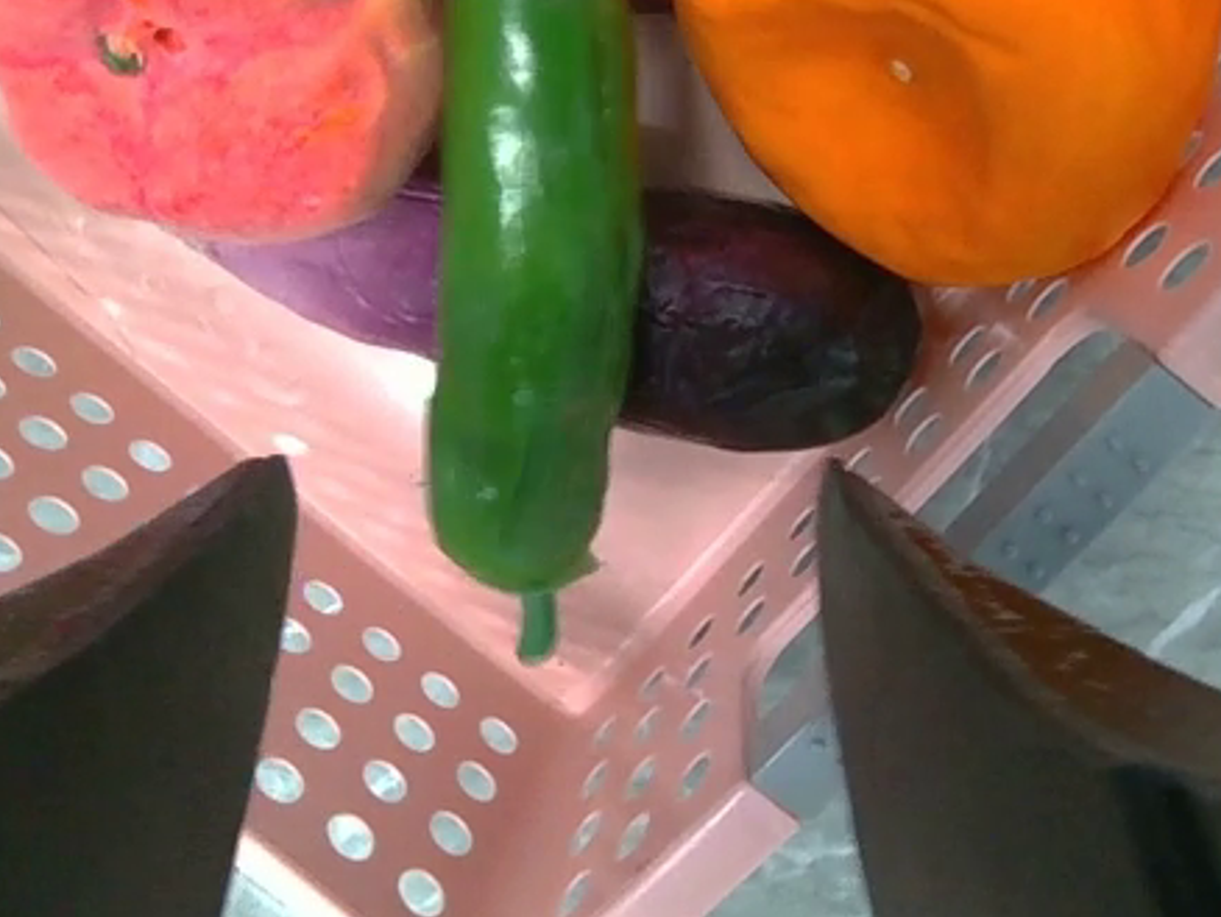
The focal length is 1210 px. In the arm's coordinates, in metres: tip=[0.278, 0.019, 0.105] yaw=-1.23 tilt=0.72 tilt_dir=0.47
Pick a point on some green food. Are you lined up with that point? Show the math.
Green food: at (539, 243)
Spot straight below the gripper: (588, 436)
Offset right in the picture: about -0.006 m
Offset up in the picture: about 0.029 m
Picture right, in the arm's axes = (cos(yaw), sin(yaw)) = (cos(-1.23), sin(-1.23)) = (0.334, -0.942)
Picture up, in the arm's axes = (-sin(yaw), cos(yaw)) = (0.942, 0.334)
Move = offset right * picture right + offset up * picture up = -0.006 * (0.334, -0.942) + 0.029 * (0.942, 0.334) = (0.025, 0.015) m
Goal = tip + move = (0.278, 0.019) + (0.025, 0.015) = (0.303, 0.034) m
Length of the move = sqrt(0.025^2 + 0.015^2) = 0.029 m
Lined up (within 0.02 m)? 0.029 >= 0.02, so no
